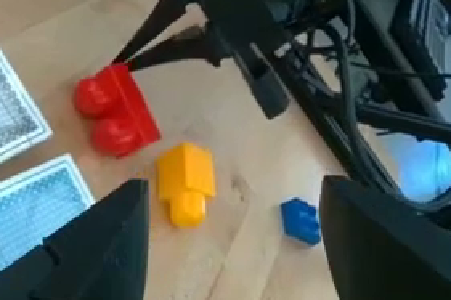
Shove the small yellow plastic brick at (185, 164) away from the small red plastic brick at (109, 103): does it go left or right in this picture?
Right

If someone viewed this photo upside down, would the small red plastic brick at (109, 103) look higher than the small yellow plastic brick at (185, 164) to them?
No

